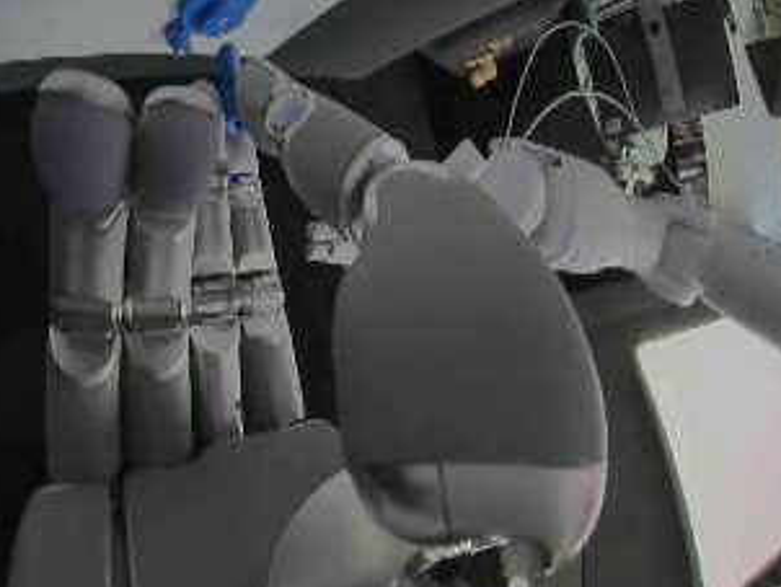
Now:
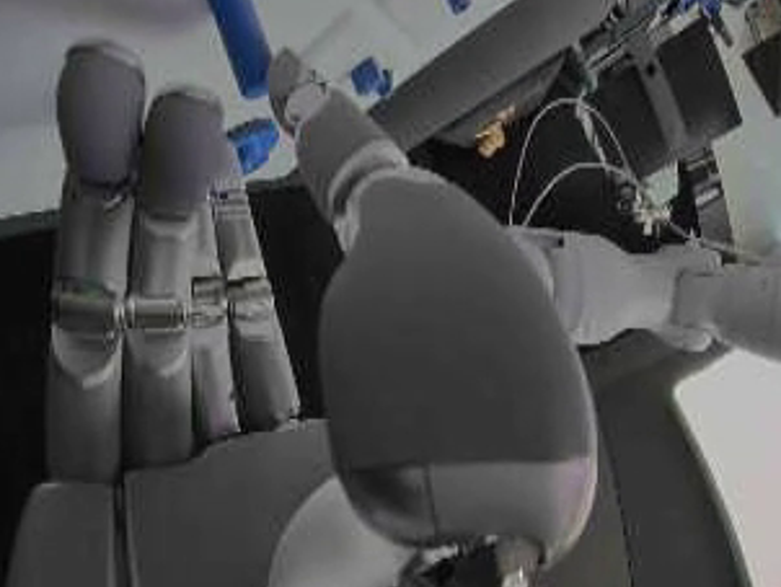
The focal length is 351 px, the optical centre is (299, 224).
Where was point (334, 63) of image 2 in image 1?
out of view
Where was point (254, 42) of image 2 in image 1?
out of view
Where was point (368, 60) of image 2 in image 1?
out of view
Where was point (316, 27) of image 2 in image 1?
out of view
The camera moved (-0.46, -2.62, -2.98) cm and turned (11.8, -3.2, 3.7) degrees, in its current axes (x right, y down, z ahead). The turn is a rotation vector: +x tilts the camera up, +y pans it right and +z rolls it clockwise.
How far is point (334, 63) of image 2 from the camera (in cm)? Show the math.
Match in image 1: out of view, so can't triangulate
Estimated depth ≈ 24.1 cm
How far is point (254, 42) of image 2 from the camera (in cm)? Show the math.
Match in image 1: out of view, so can't triangulate
Estimated depth ≈ 11.5 cm
